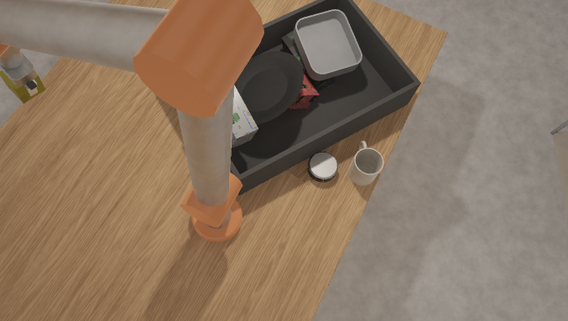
Input: How far from the camera would you say the can seen at (322,167) is?
Output: 1.25m.
Input: Which is farther out, the point at (182,315) or the mug seen at (367,164)?
Output: The mug seen at (367,164).
Input: Depth check: which is nearer the camera, the point at (261,56) or the point at (293,292)?
Output: The point at (293,292).
Input: In the actual world, the plate seen at (270,85) is how far from the tray seen at (326,44)?
Output: 0.22m.
Input: Does the point at (50,213) fall at a range of less than 0.6m from the camera? Yes or no?
Output: No.
Input: what depth is the tray seen at (326,44) at
Output: 1.34m.
Input: Compute the depth of the plate seen at (270,85) in camera coordinates.
Output: 1.27m.
Input: Report the depth difference of the point at (465,274) with respect to the point at (226,230).
Output: 0.68m.
